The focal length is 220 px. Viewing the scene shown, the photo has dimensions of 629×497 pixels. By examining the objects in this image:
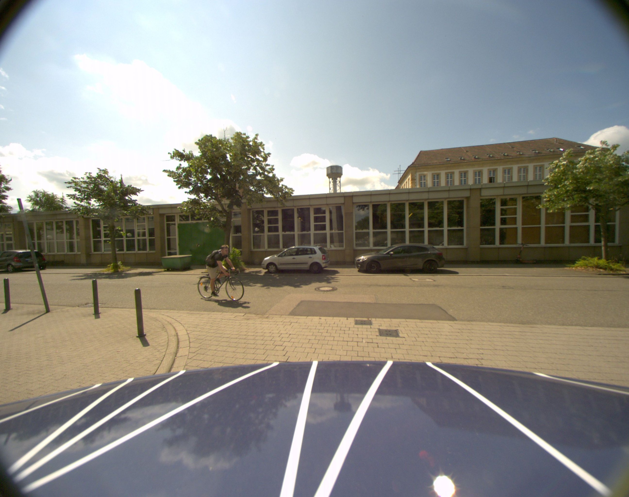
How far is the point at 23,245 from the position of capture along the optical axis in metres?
5.42

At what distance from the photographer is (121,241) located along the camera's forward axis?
62.7 feet

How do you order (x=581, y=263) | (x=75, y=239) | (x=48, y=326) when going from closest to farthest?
1. (x=48, y=326)
2. (x=581, y=263)
3. (x=75, y=239)

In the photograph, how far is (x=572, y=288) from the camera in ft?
27.5

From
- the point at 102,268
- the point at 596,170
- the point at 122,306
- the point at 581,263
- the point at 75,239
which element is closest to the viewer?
the point at 122,306

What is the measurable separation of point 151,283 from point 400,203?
14.6m

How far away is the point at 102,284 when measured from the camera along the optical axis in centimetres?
1048

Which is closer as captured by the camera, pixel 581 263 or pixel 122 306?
pixel 122 306

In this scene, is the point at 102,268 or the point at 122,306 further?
the point at 102,268

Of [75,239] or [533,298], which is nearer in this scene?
[533,298]

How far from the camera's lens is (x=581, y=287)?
8.45 meters

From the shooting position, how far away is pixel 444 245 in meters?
14.3

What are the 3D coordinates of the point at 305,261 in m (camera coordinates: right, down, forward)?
(-0.56, 0.56, 11.69)

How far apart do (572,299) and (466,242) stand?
7.60 m

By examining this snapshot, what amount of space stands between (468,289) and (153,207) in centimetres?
2146

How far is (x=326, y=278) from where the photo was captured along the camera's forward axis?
11.5 meters

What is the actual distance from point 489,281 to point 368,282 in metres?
5.26

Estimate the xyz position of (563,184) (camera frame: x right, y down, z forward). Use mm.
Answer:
(10736, -2899, 9585)

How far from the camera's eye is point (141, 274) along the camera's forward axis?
555 inches

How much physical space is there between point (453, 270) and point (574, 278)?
186 inches

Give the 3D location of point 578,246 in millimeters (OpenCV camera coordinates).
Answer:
(15514, -284, 13036)

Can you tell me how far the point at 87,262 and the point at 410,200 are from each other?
26.9m

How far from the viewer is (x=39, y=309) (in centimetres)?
663
